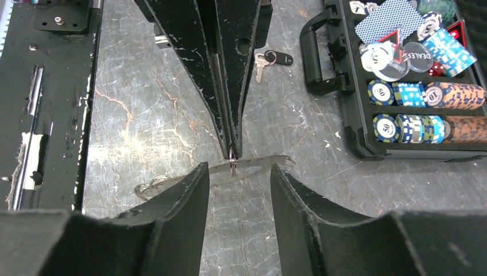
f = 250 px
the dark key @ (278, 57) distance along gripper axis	271 mm
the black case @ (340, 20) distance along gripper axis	294 mm
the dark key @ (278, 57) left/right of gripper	Right
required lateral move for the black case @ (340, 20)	Right
